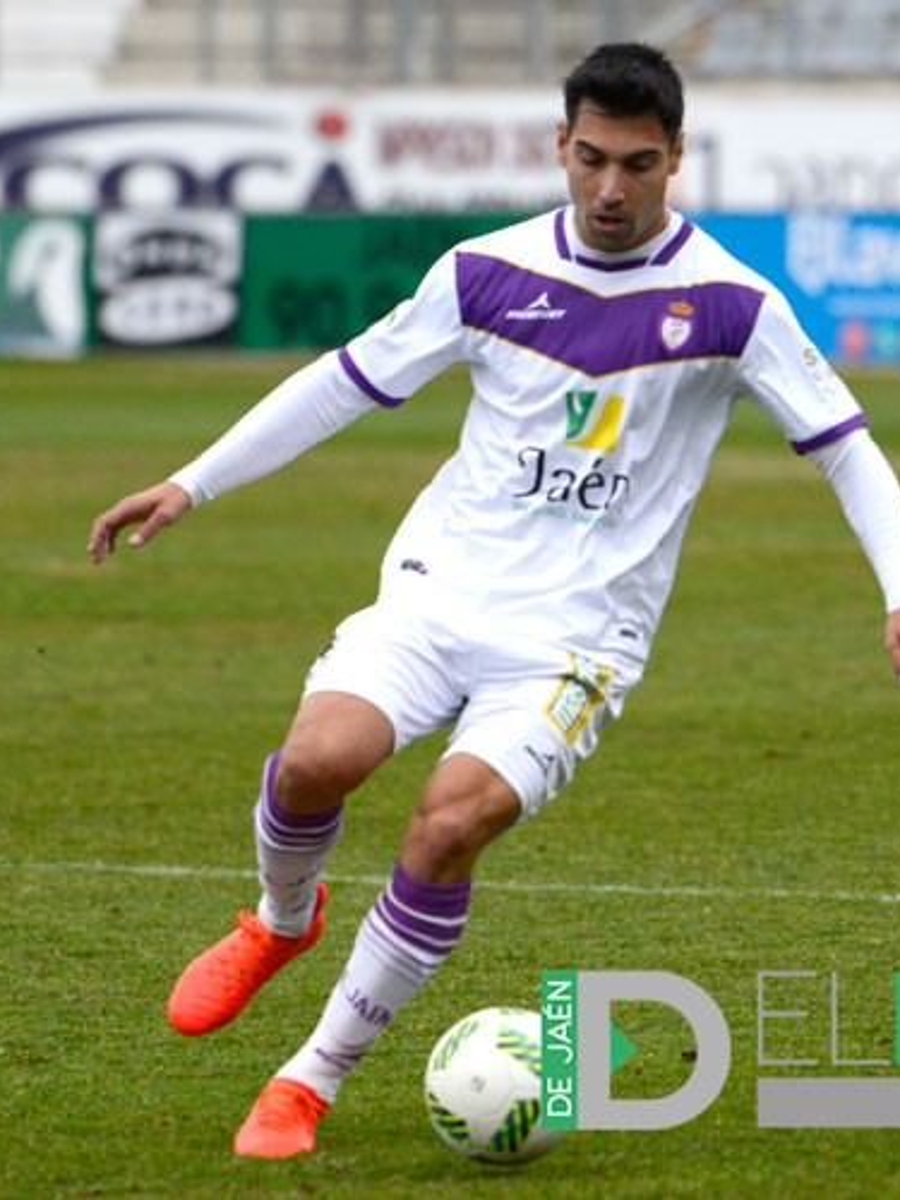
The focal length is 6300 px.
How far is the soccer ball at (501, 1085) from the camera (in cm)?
1135.9
